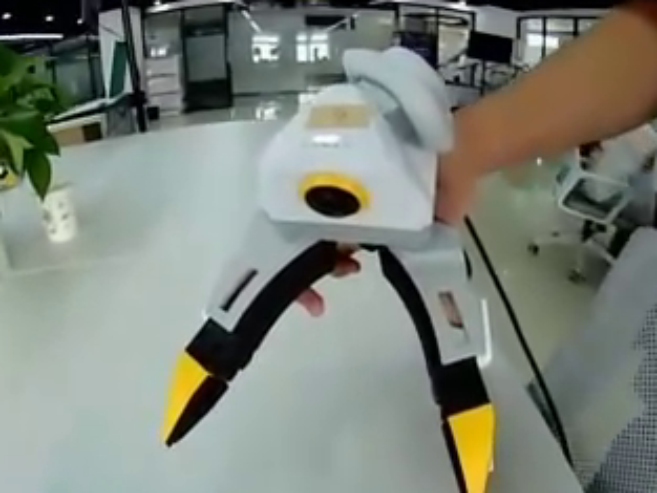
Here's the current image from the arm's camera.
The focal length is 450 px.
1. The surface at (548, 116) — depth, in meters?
0.244 meters
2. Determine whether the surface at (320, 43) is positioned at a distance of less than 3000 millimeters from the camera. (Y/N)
N
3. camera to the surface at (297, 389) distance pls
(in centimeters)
31.1 centimeters
